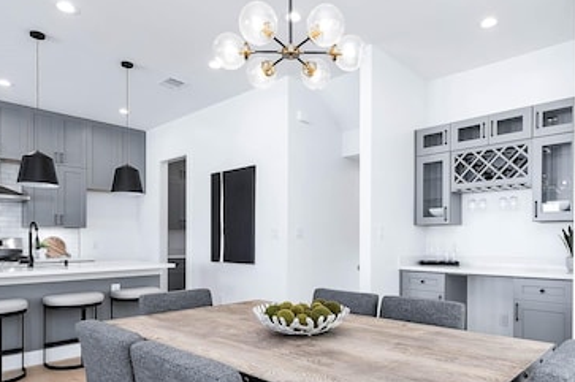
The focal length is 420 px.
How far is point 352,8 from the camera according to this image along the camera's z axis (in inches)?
133

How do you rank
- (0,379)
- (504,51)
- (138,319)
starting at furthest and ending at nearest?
(504,51)
(0,379)
(138,319)

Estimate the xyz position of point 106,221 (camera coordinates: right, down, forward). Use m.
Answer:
(-2.75, 0.51, 6.54)

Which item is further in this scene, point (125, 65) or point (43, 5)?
point (125, 65)

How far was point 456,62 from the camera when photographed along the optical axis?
428 cm

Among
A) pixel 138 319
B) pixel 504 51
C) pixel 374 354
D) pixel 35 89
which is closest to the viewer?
pixel 374 354

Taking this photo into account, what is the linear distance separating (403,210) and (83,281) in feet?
10.6

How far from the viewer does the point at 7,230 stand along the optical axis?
5.63 meters

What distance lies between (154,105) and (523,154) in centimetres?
435

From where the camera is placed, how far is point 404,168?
4.24m

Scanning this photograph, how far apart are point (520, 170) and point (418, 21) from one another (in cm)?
158

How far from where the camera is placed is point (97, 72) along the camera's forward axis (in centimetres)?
465

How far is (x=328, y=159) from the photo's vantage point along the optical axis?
5.00m

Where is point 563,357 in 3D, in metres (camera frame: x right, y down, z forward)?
(0.75, 0.45, 1.04)

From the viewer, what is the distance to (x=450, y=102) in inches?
180

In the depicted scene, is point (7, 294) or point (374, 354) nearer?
point (374, 354)

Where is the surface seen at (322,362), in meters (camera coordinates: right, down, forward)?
(0.12, 0.58, 1.33)

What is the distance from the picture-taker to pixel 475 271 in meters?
3.54

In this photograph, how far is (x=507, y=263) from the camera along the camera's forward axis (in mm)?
3967

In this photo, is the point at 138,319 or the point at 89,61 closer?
the point at 138,319

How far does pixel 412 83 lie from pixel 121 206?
15.5 feet

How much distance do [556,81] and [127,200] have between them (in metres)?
5.94

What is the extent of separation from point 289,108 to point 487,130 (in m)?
1.99
